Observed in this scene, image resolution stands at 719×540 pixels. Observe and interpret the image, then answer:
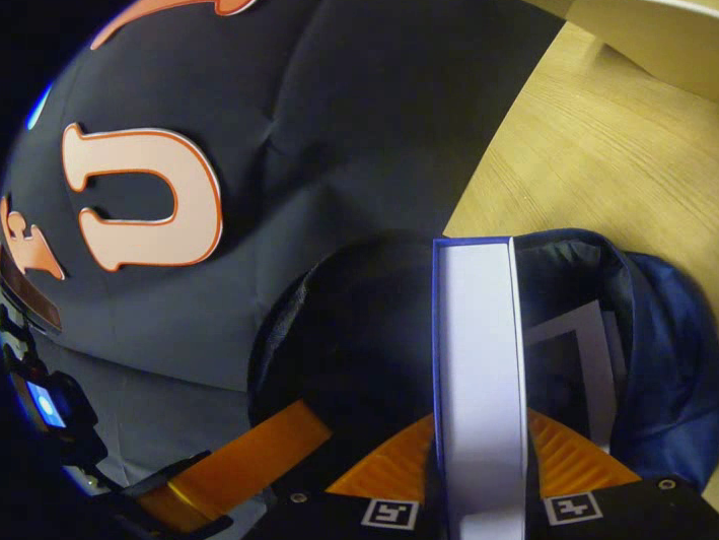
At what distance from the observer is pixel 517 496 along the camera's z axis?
84 millimetres

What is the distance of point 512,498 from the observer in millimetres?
84

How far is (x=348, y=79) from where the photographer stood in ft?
1.07

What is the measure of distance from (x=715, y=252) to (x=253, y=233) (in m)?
0.55

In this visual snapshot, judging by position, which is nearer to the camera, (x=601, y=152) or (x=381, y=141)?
(x=601, y=152)

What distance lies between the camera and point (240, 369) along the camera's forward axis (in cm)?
65.7

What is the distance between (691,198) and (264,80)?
1.435ft

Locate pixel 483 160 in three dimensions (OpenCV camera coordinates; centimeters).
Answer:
(18.0, -19.5, 45.0)

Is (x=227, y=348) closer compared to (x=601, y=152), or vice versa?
(x=601, y=152)

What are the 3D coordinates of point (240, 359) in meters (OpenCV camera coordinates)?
(-0.271, 0.208, 0.651)

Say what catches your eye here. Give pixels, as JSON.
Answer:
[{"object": "bag", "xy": [673, 360]}]

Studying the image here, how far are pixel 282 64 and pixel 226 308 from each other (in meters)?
0.47

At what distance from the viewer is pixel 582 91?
24.5 cm

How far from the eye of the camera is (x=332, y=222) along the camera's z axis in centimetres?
50.2

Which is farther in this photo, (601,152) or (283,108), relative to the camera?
(283,108)

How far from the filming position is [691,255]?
5.31 inches

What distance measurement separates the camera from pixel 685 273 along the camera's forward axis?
5.47 inches

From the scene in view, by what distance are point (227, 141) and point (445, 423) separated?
0.41 meters
